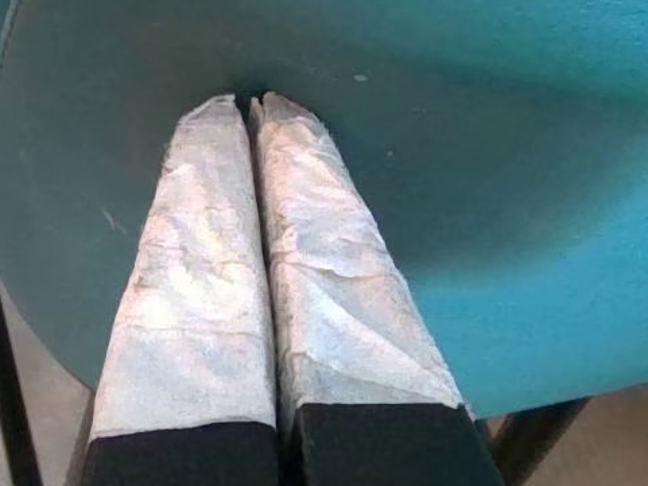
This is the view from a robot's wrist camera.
[request] I need to know which is nearer the camera, the spot at pixel x=404, y=214 or the spot at pixel x=365, y=97.
A) the spot at pixel x=365, y=97
B) the spot at pixel x=404, y=214
[reply] A)
[request] How far is it from the spot at pixel x=225, y=90 over to the spot at pixel x=524, y=172?
A) 0.4 in
B) 2.0 in
C) 0.2 in
D) 0.9 in
[reply] B)
[request] distance camera the spot at pixel x=144, y=63
A) 1.4 in
B) 2.2 in
C) 3.5 in
D) 5.4 in
[reply] D)
[request] Less than 3 in between the lens and the spot at pixel x=524, y=172?
A) No
B) Yes
[reply] A)
